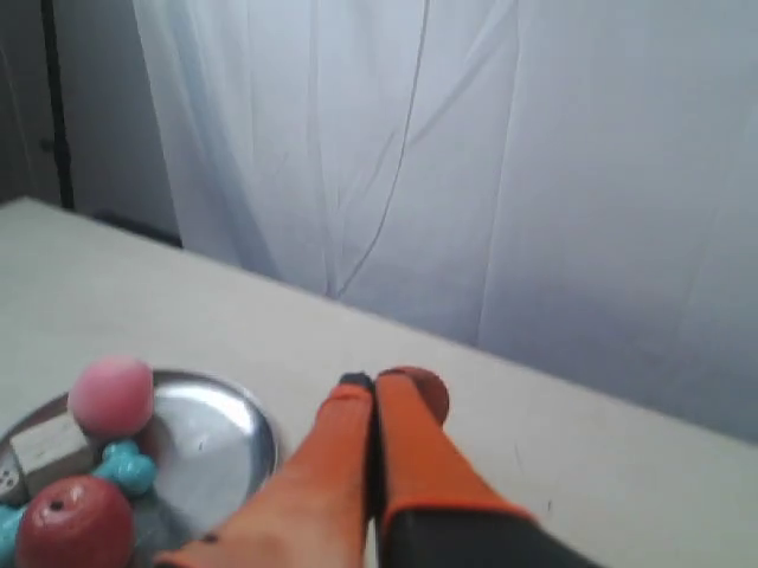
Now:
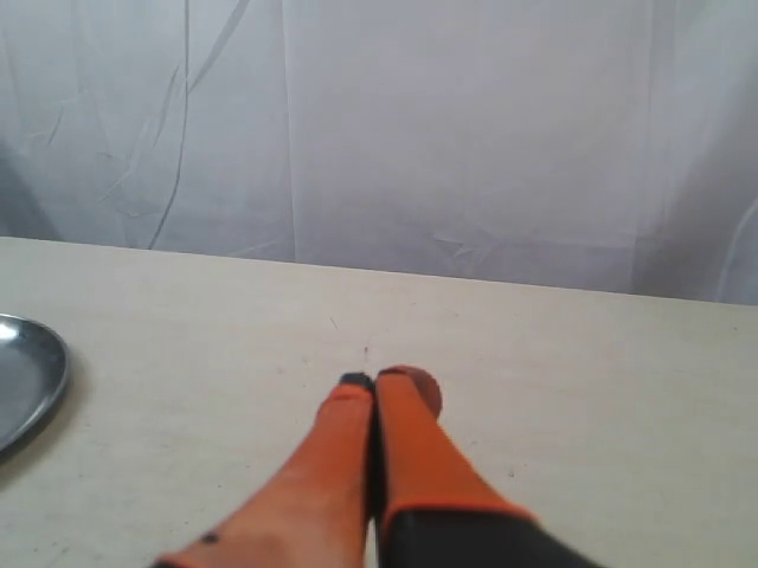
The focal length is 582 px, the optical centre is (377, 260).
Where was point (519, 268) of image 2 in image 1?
[734, 394]
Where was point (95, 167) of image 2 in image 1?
[310, 204]
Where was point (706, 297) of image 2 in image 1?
out of view
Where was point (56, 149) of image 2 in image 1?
[279, 183]
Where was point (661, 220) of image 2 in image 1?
out of view
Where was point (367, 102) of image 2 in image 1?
[588, 192]
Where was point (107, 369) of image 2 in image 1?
hidden
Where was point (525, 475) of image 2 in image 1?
out of view
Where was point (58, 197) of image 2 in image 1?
[275, 223]
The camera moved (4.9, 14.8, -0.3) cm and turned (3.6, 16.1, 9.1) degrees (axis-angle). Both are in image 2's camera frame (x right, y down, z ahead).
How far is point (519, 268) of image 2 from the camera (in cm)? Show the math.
Match in image 1: (734, 394)
Lens distortion: small
Without the rotation = (734, 394) rotated by (-3.6, -16.1, -9.1) degrees = (558, 374)
Parallax in y = 374 − 268 = 106 px
Pixels from centre = 374 − 260 = 114 px
Depth = (focal length × move down − pixels from centre × move ahead) ÷ parallax = (582 × 14.8 − 114 × (-0.3)) ÷ 106 = (8613.6 − (-34.2)) ÷ 106 = 8647.8 ÷ 106 = 81.6 cm
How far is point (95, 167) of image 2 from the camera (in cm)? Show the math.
Match in image 1: (310, 204)
Lens distortion: small
Without the rotation = (310, 204) rotated by (-3.6, -16.1, -9.1) degrees = (129, 264)
Parallax in y = 264 − 167 = 97 px
Pixels from centre = 264 − 260 = 4 px
Depth = (focal length × move down − pixels from centre × move ahead) ÷ parallax = (582 × 14.8 − 4 × (-0.3)) ÷ 97 = (8613.6 − (-1.2)) ÷ 97 = 8614.8 ÷ 97 = 88.8 cm
